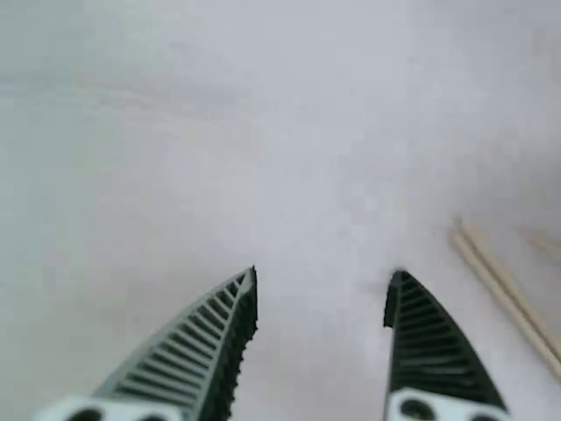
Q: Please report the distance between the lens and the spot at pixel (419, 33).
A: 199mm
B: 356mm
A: A
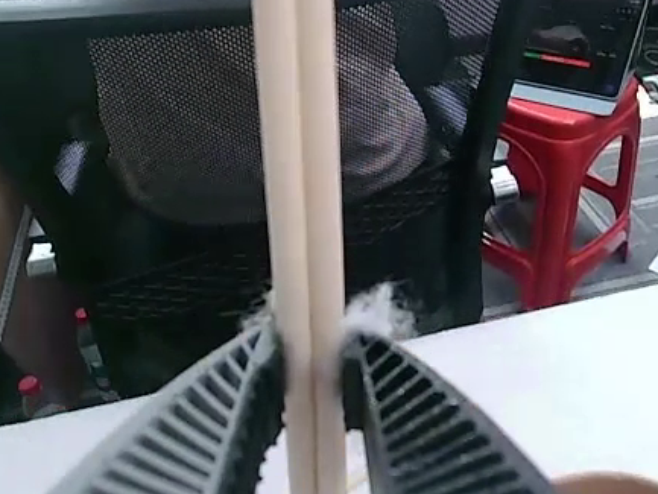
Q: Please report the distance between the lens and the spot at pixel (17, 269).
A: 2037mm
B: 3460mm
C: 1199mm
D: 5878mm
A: C
